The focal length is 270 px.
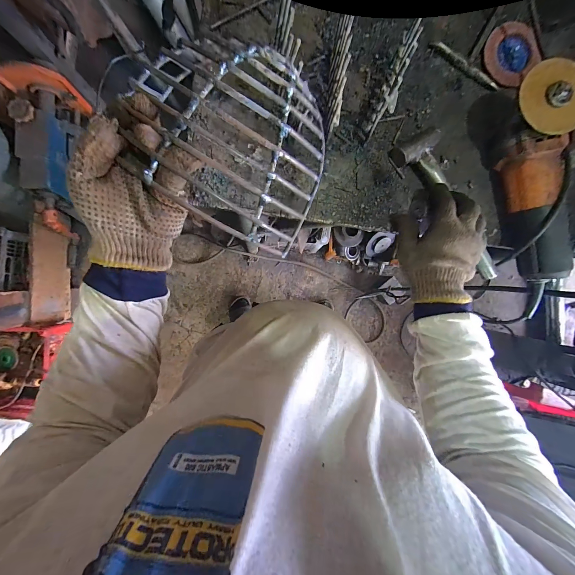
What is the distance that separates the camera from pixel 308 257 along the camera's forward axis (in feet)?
4.256

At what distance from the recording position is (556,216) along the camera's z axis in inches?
14.21

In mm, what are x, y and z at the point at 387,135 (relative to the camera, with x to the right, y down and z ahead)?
(156, -237, 417)

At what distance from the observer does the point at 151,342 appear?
29.3cm

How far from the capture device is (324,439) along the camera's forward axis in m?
0.208

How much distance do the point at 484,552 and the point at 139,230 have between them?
336mm

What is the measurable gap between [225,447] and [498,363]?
5.200ft

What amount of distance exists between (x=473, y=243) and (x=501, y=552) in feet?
1.002

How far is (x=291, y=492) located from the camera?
0.169m

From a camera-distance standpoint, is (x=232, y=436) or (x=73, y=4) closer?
(x=232, y=436)

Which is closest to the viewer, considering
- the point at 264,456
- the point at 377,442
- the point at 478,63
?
the point at 264,456

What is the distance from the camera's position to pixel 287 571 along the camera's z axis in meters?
0.134

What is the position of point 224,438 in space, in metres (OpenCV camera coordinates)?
(-0.044, 0.105, 0.185)

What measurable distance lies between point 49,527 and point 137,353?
149mm

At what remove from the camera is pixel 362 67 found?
1.347 feet

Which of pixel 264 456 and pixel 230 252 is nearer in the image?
pixel 264 456

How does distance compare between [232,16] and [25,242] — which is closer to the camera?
[232,16]

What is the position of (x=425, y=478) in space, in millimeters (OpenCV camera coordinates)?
(92, 127, 177)

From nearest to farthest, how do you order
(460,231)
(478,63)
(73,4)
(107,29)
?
(460,231) < (478,63) < (73,4) < (107,29)

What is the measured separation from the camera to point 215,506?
0.479 feet

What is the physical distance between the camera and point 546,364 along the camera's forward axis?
108.9cm

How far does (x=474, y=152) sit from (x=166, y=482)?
1.850 ft

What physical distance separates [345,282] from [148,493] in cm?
122.5
